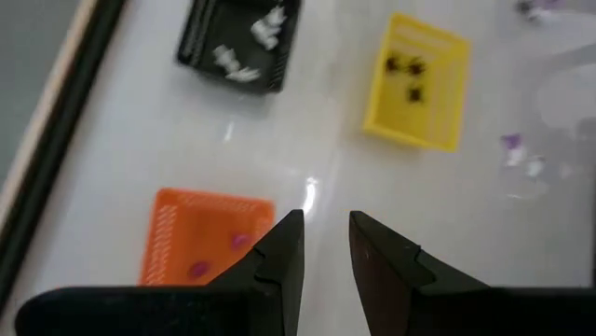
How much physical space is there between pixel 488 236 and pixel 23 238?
21.61 inches

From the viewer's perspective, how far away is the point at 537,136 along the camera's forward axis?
0.457m

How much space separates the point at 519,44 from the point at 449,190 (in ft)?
0.906

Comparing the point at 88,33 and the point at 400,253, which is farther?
the point at 88,33

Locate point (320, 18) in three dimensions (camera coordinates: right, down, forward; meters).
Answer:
(0.026, -0.205, 0.403)

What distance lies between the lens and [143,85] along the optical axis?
0.344m

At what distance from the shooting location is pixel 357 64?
40.6cm

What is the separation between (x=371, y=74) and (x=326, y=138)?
0.373 ft

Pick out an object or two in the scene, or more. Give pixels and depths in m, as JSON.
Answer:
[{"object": "orange basket", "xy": [200, 244], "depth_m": 0.333}]

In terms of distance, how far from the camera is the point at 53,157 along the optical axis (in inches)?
12.02

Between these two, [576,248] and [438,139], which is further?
[576,248]

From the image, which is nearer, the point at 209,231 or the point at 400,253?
the point at 400,253

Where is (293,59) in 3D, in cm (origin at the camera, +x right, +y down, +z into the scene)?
(-1.0, -14.2, 38.7)

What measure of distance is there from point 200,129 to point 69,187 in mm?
148

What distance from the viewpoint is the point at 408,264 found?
0.067m

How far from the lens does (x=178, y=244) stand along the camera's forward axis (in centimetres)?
32.7

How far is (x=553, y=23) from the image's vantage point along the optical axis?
49.3 cm

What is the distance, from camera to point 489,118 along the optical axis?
44.2 cm
